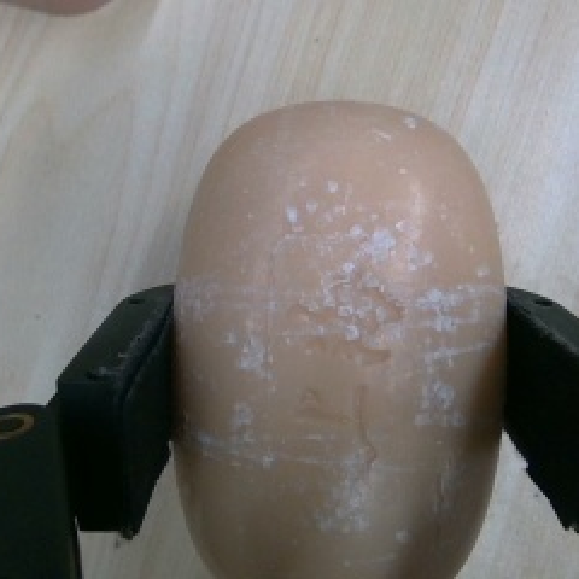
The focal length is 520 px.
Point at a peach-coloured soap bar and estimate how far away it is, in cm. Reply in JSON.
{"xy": [338, 314], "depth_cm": 7.3}
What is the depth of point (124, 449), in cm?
6.8
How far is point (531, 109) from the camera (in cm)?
13.8
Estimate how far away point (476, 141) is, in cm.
13.8
